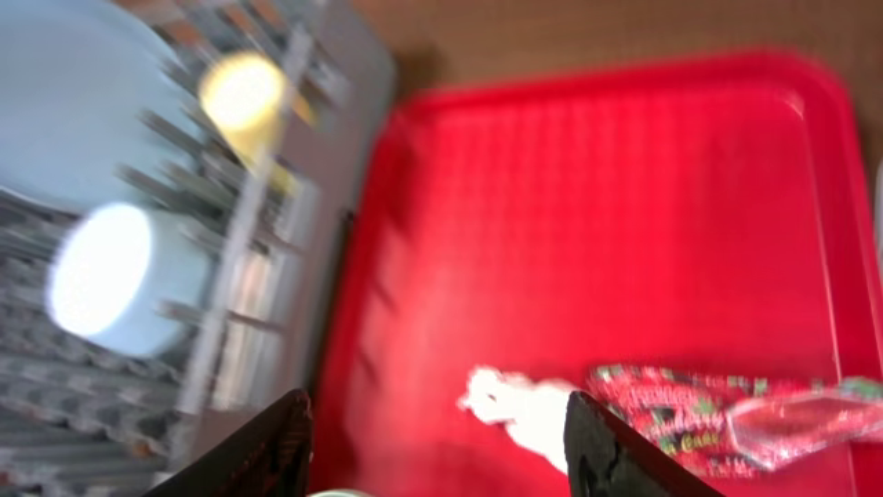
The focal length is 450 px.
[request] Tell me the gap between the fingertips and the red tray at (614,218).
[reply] 0.226 m.
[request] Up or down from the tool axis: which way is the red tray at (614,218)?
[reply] Down.
